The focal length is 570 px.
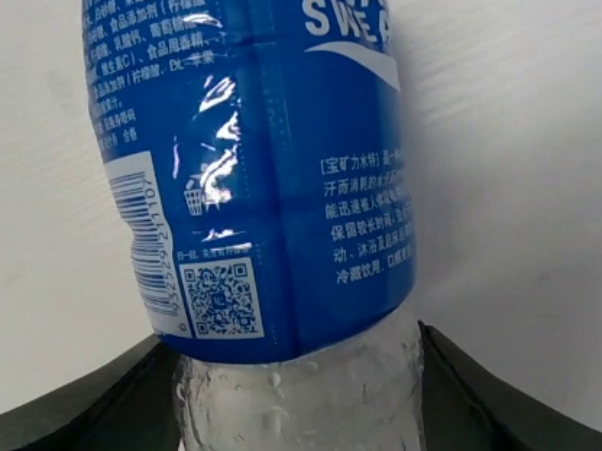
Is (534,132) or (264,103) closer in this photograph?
(264,103)

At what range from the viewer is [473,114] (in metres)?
0.161

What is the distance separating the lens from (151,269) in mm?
108

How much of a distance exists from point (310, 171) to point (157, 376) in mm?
55

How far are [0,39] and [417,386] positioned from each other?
168 mm

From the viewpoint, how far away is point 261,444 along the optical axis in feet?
0.371

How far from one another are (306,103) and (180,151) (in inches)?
0.91

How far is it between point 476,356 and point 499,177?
55 mm

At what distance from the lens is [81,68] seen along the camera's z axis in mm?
185

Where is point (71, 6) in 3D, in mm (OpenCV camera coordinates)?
(-70, -67, 183)

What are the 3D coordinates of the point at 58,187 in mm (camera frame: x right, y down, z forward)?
(-80, -12, 192)

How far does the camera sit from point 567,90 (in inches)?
6.09

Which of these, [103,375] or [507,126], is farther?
[507,126]

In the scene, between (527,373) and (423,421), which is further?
(527,373)

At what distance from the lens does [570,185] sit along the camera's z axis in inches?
6.19

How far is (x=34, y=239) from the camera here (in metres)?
0.197

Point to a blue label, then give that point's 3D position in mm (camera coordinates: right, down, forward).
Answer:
(253,138), at (-8, -15, 98)

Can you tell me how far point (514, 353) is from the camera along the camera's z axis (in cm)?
16.6
